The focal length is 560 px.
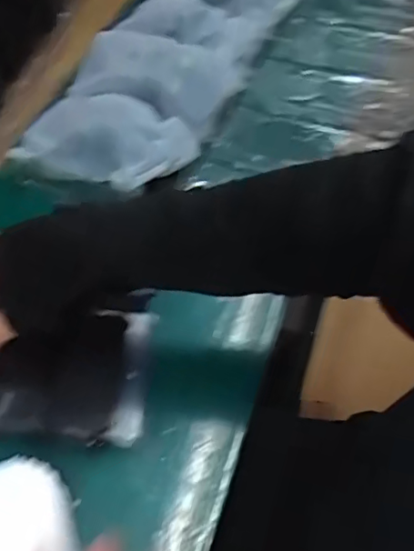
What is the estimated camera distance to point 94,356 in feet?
1.432

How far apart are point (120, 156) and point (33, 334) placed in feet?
0.614

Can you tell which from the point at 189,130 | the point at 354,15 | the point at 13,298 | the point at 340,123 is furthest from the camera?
the point at 354,15

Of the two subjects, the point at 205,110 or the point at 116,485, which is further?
the point at 205,110

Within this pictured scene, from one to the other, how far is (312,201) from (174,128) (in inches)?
8.77

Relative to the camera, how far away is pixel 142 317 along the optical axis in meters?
0.443

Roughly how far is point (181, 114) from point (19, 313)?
27.4 centimetres

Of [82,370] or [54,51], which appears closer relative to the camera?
[82,370]

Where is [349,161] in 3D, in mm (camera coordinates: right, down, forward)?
(85, -68, 367)

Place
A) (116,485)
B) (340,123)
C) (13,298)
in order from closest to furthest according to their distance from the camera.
1. (116,485)
2. (13,298)
3. (340,123)

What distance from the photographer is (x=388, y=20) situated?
29.24 inches

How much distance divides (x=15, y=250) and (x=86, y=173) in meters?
0.145

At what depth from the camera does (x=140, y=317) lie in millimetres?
442

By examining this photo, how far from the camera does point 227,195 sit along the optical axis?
14.38 inches

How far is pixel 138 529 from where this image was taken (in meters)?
0.361

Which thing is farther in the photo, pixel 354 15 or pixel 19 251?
pixel 354 15

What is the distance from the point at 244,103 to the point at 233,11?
0.382 feet

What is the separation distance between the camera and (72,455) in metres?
0.382

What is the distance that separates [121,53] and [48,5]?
205 millimetres

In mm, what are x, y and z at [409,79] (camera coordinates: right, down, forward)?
(219, -213, 682)

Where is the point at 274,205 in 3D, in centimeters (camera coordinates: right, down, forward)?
(4.0, -4.2, 36.2)

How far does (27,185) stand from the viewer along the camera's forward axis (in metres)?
0.531

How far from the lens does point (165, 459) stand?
38.6cm
